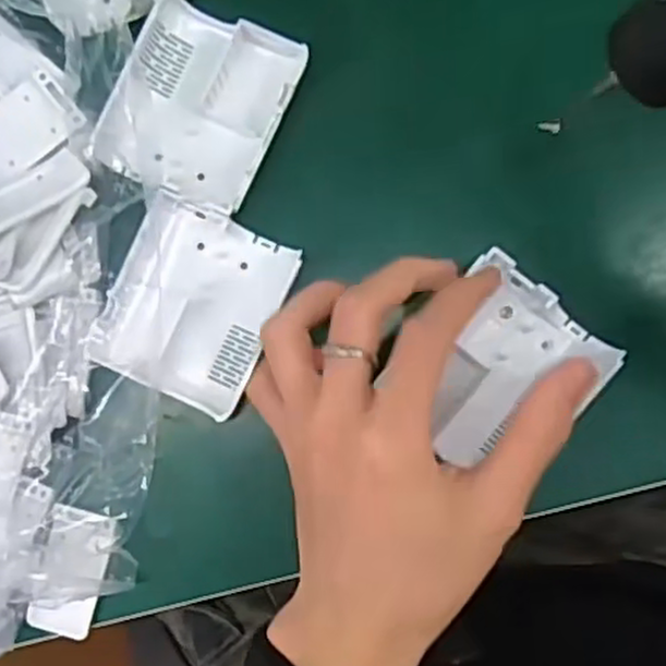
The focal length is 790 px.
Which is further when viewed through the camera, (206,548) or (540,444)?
(206,548)

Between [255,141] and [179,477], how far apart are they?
150 millimetres

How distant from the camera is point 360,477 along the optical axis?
0.261 metres

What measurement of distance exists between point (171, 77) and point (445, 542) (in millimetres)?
229

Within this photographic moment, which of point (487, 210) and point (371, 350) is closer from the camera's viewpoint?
point (371, 350)

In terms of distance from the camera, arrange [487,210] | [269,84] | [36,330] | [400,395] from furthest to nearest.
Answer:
[487,210], [269,84], [36,330], [400,395]

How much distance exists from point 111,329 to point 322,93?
14.6 cm

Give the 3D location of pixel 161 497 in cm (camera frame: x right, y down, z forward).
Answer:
(-7.6, 7.3, 34.4)

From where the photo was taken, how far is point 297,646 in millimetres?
286

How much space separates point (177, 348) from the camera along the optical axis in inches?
13.38

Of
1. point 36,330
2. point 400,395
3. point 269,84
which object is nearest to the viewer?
point 400,395

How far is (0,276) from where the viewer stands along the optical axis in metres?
0.311

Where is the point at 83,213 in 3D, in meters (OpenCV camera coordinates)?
(-0.106, -0.051, 0.332)

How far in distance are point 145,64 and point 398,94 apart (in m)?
0.117

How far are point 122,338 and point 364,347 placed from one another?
0.111 m

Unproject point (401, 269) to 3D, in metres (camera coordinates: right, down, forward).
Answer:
(0.025, -0.023, 0.301)

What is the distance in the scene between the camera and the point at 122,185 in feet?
1.084

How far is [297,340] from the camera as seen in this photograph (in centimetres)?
29.7

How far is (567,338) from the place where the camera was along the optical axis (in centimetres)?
33.7

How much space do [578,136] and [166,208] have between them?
7.48 inches

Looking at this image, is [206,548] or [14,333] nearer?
[14,333]

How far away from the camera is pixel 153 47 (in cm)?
34.6

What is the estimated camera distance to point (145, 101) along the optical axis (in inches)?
13.60
